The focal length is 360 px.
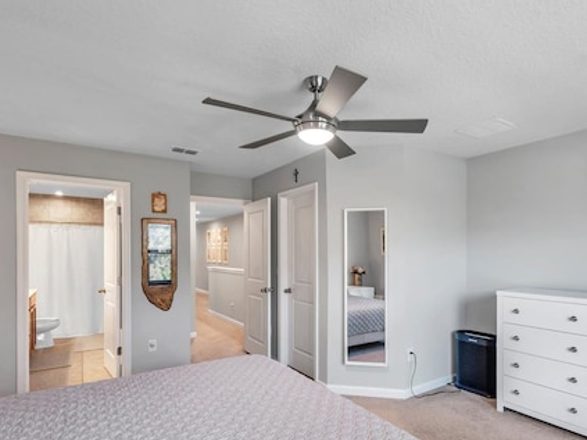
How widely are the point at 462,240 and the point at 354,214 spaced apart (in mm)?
1339

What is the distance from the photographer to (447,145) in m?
3.53

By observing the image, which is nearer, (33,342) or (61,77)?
(61,77)

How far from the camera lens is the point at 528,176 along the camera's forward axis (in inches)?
135

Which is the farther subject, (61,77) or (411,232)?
(411,232)

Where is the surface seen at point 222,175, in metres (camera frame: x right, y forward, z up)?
(-0.92, 5.07, 0.57)

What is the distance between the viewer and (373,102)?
8.39 feet

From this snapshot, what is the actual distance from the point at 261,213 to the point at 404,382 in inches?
107

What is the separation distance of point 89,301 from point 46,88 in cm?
480

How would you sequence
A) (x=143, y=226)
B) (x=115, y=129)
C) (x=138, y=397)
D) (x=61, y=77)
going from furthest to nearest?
(x=143, y=226) → (x=115, y=129) → (x=61, y=77) → (x=138, y=397)

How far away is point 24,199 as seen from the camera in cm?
359

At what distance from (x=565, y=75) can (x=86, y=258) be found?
6825mm

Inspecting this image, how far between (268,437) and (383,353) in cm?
233

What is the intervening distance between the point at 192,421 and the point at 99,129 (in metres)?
2.67

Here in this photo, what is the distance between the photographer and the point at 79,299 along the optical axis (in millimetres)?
6315

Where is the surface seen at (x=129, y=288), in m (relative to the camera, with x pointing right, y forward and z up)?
(-1.68, 3.91, -0.73)

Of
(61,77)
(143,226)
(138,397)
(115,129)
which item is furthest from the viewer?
(143,226)

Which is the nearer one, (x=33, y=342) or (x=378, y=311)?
(x=378, y=311)

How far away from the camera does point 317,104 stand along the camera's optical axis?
6.67ft

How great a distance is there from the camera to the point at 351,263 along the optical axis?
3639 millimetres

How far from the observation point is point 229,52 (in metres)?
2.02

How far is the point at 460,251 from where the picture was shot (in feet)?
12.8

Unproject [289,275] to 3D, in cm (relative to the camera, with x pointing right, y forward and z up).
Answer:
(-3, 441, -69)
